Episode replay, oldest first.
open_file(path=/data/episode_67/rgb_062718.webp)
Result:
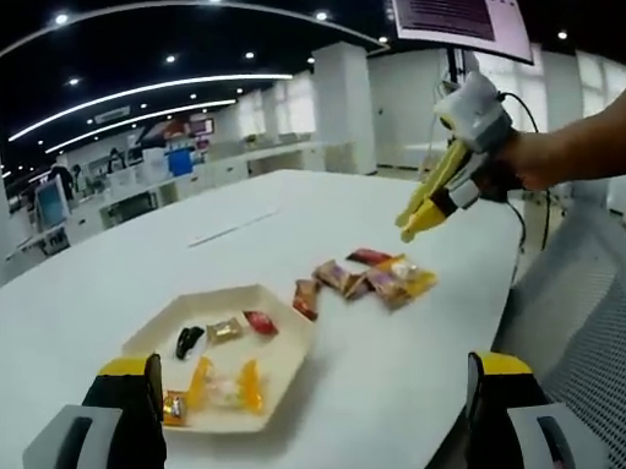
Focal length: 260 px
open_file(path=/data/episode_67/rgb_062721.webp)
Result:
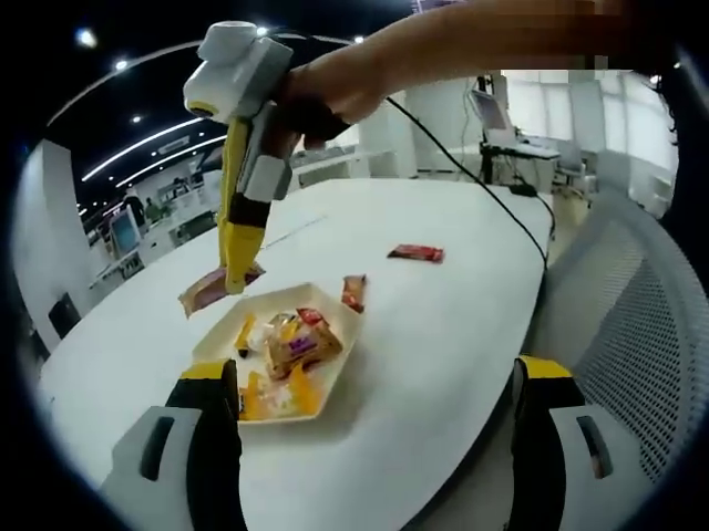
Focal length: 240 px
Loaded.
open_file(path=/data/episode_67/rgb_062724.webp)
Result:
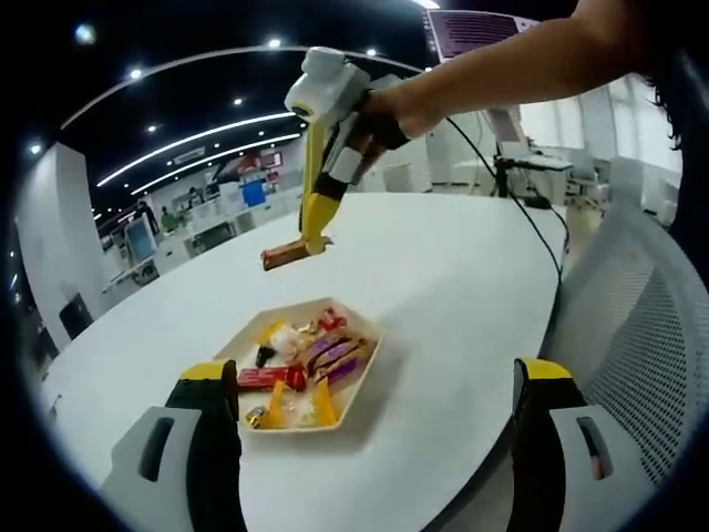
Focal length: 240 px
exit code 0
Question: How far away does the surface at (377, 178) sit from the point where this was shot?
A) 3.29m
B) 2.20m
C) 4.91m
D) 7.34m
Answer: A

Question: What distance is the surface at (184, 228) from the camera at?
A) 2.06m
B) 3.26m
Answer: A

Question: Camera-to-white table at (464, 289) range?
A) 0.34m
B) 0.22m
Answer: A

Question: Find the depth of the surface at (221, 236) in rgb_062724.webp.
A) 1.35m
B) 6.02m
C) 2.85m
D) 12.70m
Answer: C

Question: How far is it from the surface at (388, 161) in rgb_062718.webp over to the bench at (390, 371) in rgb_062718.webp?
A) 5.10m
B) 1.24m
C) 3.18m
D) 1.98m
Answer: A

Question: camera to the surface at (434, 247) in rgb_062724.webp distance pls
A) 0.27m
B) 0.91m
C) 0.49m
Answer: C

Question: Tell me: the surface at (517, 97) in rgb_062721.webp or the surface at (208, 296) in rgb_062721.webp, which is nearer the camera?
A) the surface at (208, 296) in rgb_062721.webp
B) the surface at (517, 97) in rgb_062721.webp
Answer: A

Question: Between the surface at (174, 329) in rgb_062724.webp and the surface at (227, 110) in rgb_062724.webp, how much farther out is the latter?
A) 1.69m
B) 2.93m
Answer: B

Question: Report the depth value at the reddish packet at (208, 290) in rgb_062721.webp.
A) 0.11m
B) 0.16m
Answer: B

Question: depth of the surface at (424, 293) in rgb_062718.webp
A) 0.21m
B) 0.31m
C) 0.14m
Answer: B

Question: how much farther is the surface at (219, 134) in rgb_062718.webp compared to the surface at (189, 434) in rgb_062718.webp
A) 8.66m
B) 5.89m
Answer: B

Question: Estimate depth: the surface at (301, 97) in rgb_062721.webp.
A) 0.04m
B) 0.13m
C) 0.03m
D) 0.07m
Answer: B

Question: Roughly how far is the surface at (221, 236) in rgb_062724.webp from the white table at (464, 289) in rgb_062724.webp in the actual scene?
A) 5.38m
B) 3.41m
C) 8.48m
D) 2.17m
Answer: B

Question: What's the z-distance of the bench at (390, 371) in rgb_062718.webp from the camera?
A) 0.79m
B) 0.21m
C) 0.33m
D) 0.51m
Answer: B

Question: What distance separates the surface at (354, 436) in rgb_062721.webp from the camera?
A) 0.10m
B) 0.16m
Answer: B

